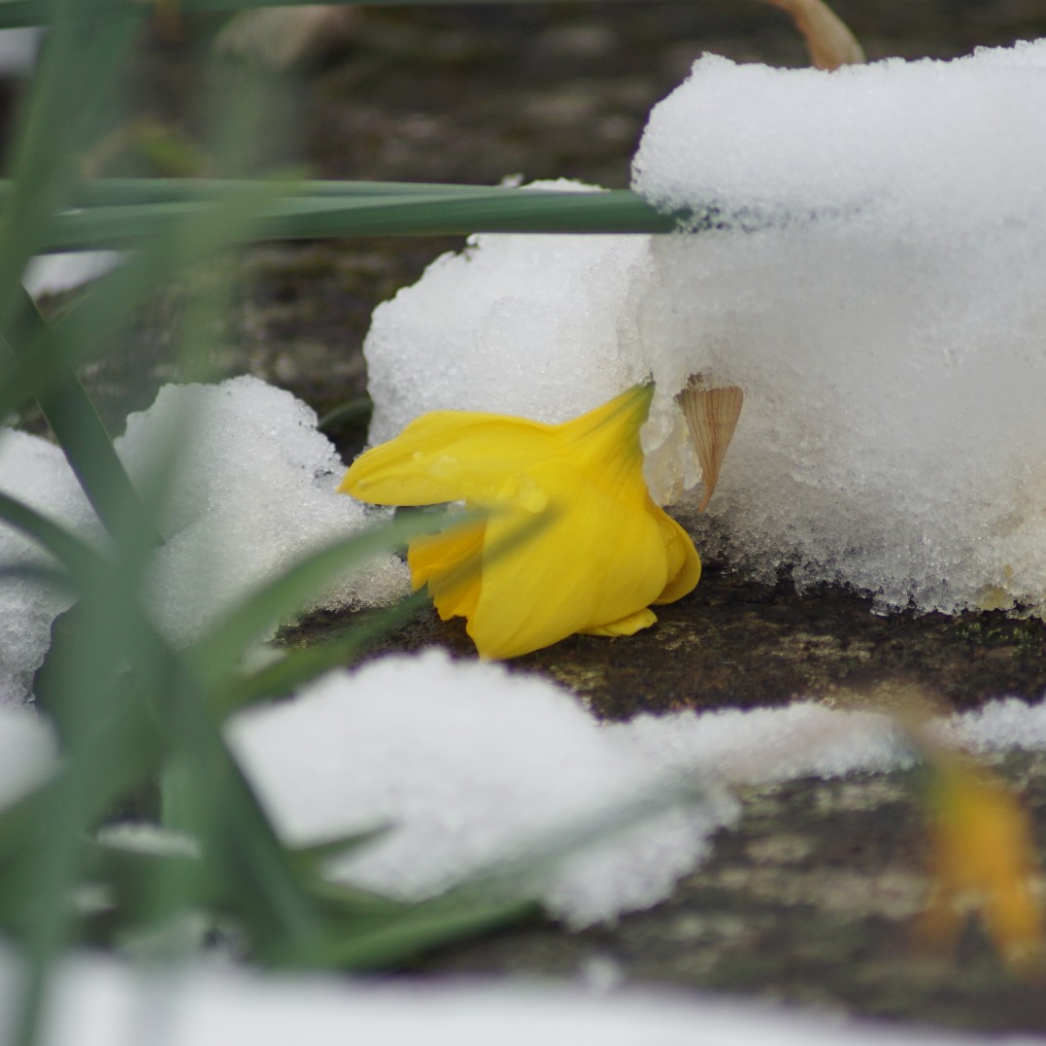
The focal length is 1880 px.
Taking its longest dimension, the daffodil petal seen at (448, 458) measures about 3.6 centimetres.
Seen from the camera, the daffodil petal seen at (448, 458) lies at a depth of 30.8 centimetres.
